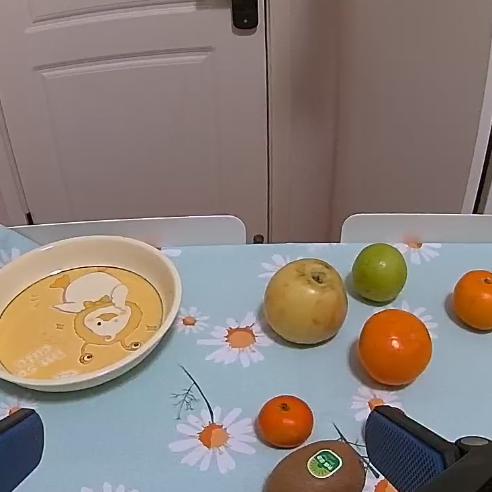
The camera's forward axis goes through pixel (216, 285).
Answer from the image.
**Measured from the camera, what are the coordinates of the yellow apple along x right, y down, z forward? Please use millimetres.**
(80, 5, 392)

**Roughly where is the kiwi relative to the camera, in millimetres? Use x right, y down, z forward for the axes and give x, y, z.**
(69, 111, 286)

